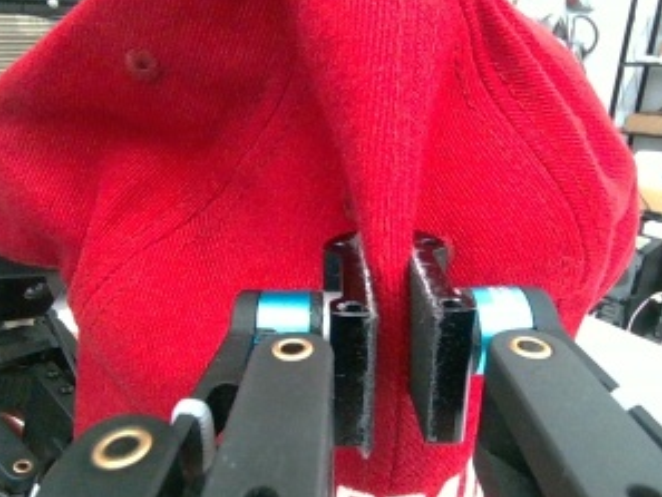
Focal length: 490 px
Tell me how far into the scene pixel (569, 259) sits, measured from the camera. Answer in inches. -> 5.0 inches.
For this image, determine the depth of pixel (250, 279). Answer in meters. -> 0.144 meters.
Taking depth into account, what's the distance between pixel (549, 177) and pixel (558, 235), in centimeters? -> 1.5 centimeters.
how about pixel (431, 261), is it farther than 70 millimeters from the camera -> Yep.
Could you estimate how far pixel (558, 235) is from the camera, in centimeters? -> 12.4 centimeters.
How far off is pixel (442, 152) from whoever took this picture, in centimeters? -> 12.4 centimeters.
